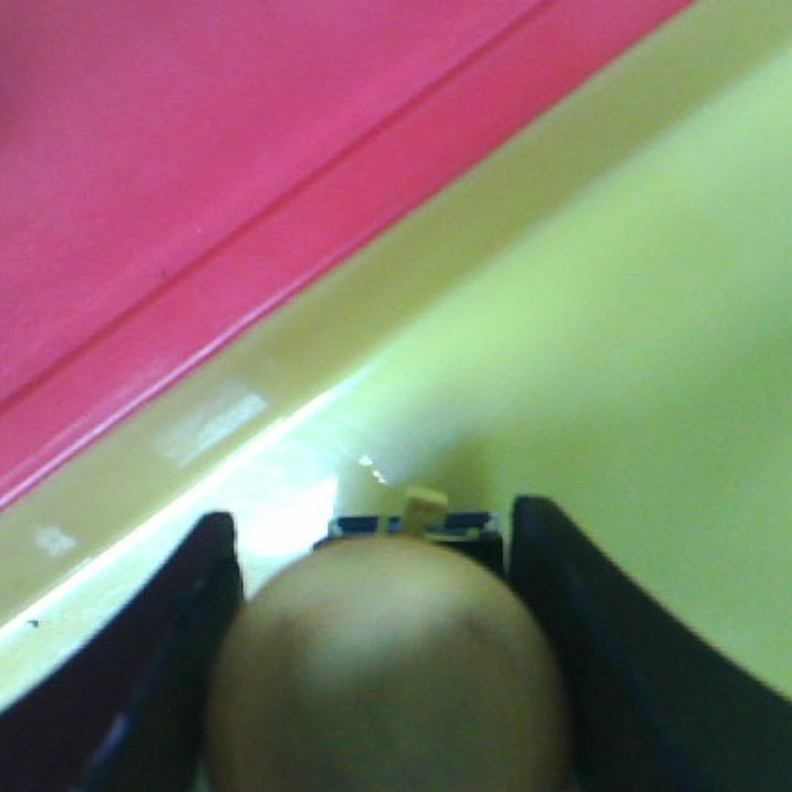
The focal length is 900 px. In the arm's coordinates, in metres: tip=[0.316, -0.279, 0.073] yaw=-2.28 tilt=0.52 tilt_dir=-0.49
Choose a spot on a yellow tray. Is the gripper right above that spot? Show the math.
Yellow tray: pixel (675, 317)
Spot straight below the gripper: (391, 577)
Gap right in the picture ~ 0.047 m
Gap up in the picture ~ 0.040 m
Picture right, in the arm's axes = (cos(yaw), sin(yaw)) = (cos(-2.28), sin(-2.28)) = (-0.651, -0.759)
Picture up, in the arm's axes = (-sin(yaw), cos(yaw)) = (0.759, -0.651)
Move = gap right * picture right + gap up * picture up = 0.047 * (-0.651, -0.759) + 0.040 * (0.759, -0.651) = (0.000, -0.062) m
Goal = tip + move = (0.316, -0.279) + (0.000, -0.062) = (0.316, -0.341) m
Length of the move = sqrt(0.000**2 + (-0.062)**2) = 0.062 m
Lined up (within 0.02 m)? 0.062 >= 0.02, so no
